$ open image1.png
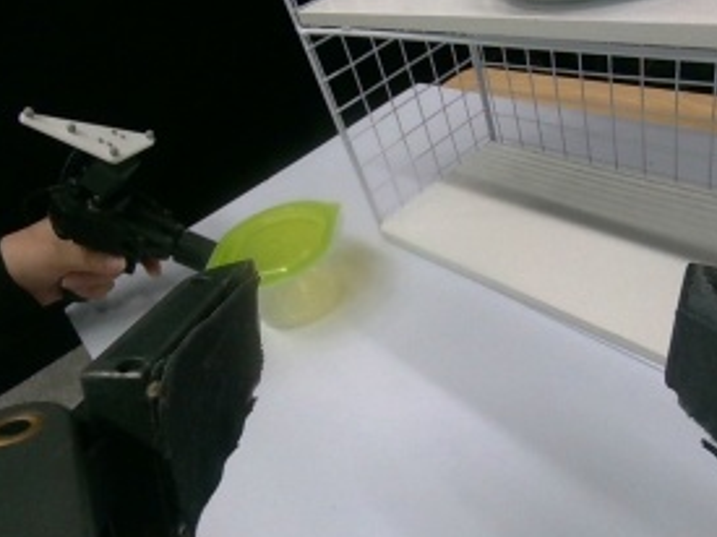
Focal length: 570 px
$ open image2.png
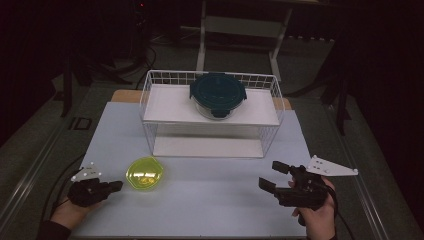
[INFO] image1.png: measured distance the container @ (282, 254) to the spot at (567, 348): 0.22m
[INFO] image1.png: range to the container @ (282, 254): 0.44m
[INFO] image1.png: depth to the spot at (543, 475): 0.29m
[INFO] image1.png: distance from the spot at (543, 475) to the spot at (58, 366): 1.44m
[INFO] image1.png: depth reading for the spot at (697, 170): 0.43m
